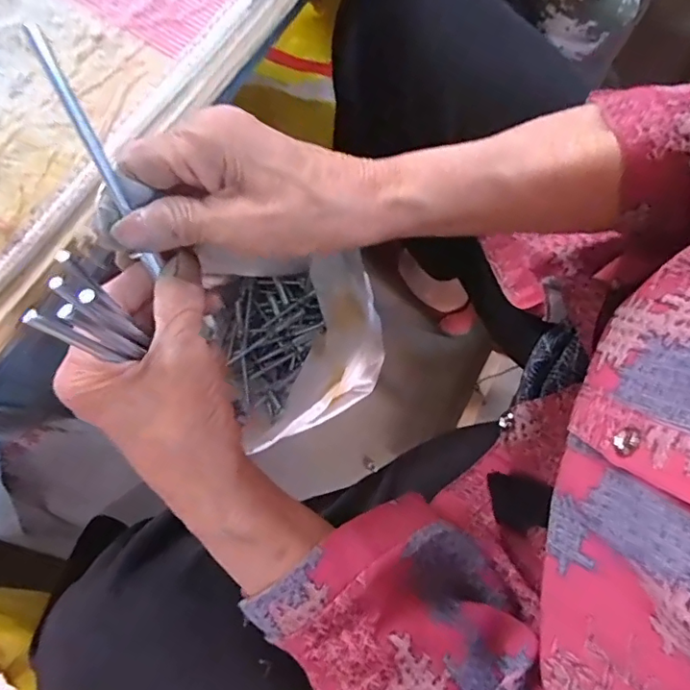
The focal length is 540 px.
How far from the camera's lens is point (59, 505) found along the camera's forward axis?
1.818 feet

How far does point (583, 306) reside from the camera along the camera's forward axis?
1.105ft

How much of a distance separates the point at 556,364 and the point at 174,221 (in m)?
0.265

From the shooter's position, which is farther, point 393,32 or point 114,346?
point 393,32

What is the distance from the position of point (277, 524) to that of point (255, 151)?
0.566 ft

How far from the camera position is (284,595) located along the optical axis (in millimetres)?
254

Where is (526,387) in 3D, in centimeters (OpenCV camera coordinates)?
(12.6, 3.0, 37.6)

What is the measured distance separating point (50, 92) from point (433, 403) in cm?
63.9

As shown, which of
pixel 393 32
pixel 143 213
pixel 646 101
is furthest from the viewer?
pixel 393 32

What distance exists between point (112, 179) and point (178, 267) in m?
0.049

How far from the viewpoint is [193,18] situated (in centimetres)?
34.5

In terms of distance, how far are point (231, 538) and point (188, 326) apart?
3.98 inches

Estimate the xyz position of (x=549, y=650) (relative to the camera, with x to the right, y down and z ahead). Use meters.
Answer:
(0.099, 0.148, 0.263)

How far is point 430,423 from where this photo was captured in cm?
80.9

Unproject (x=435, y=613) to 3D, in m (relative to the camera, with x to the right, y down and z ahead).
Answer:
(0.048, 0.141, 0.285)

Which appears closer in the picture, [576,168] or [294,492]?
[576,168]

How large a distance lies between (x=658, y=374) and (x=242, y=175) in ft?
0.666

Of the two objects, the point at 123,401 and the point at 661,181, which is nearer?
the point at 123,401

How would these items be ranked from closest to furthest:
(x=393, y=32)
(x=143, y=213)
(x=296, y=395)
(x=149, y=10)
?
1. (x=143, y=213)
2. (x=149, y=10)
3. (x=393, y=32)
4. (x=296, y=395)

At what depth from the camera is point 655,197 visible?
0.283 metres

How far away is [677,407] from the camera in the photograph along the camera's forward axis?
228 mm

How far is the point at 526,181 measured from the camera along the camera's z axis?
0.872 ft

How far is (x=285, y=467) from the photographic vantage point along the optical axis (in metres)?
0.735
